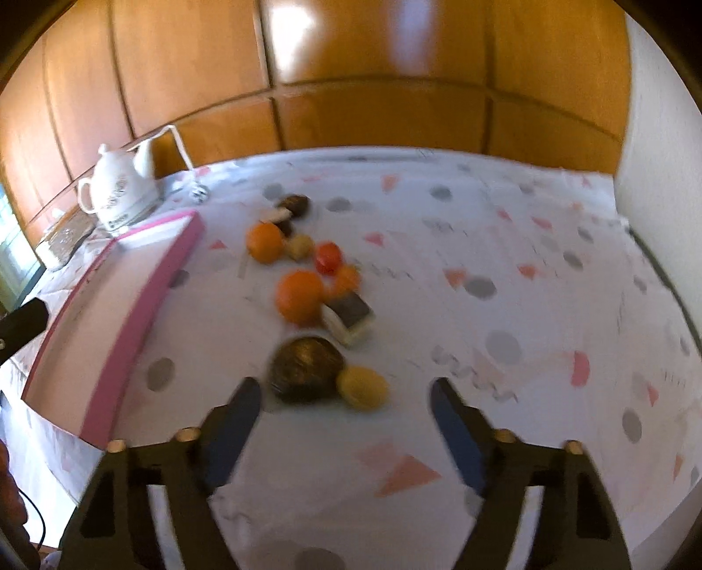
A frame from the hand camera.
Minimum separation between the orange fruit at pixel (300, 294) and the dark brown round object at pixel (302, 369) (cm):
2.7
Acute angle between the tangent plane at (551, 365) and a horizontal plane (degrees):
0
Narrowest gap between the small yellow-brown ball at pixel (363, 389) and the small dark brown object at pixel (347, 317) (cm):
2.4
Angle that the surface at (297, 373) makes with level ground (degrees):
14
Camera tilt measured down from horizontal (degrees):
43
